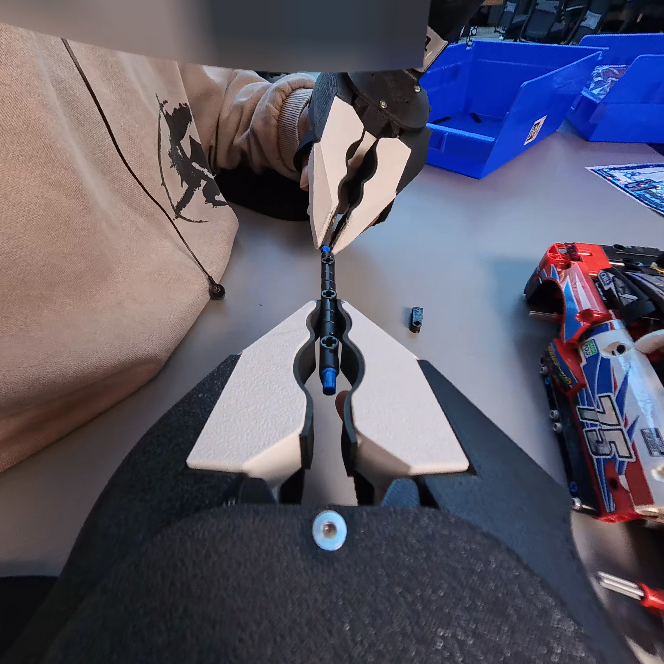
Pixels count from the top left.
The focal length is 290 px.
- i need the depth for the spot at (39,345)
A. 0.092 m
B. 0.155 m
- B
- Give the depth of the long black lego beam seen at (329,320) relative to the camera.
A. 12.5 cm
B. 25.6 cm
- A
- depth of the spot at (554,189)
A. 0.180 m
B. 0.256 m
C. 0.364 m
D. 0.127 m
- C
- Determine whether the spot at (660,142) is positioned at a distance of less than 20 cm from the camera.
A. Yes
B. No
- B
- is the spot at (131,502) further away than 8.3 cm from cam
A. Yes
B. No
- B
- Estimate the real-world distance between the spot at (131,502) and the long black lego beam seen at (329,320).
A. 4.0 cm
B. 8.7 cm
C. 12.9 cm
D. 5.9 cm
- B
